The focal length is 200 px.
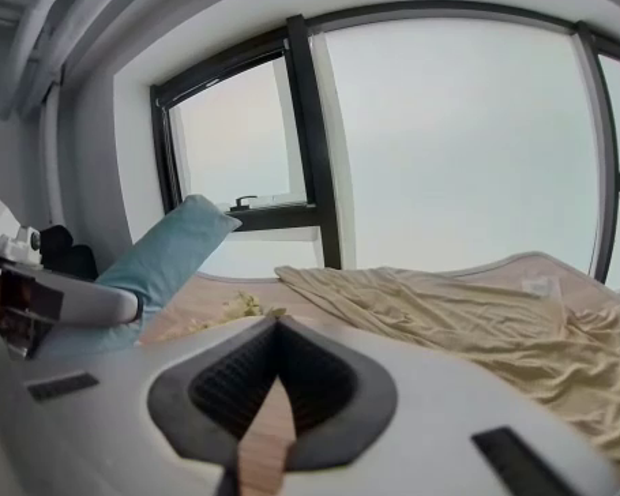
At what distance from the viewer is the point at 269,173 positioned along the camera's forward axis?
941 mm

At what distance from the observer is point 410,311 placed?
16.63 inches

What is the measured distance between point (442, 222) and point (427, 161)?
27.1cm

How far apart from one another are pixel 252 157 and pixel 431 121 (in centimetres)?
83.8

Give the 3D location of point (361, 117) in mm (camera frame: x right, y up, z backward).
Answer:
(242, 547, -778)

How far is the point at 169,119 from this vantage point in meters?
0.888

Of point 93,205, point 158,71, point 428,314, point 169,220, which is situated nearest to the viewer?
point 169,220

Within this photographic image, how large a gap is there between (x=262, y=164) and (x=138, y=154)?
0.707m

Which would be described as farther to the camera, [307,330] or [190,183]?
[190,183]

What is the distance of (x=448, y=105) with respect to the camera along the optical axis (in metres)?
0.687

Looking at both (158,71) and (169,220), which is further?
(158,71)

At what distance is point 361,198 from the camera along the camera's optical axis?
89.0 cm

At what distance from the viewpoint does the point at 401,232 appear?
0.901 meters

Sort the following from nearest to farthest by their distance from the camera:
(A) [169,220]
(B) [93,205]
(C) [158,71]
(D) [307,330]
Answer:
(D) [307,330] < (A) [169,220] < (C) [158,71] < (B) [93,205]

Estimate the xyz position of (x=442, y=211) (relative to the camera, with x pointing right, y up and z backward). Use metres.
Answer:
(0.580, 0.139, -0.837)

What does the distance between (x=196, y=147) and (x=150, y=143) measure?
29.2cm

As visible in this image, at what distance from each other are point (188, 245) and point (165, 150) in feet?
3.847

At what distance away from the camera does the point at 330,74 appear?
0.723m

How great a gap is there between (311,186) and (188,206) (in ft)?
2.324

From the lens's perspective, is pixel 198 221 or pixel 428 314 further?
pixel 428 314

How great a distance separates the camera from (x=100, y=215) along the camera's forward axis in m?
0.822

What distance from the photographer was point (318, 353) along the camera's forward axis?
83mm

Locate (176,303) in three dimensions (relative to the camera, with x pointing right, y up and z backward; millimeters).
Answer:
(-391, -180, -537)
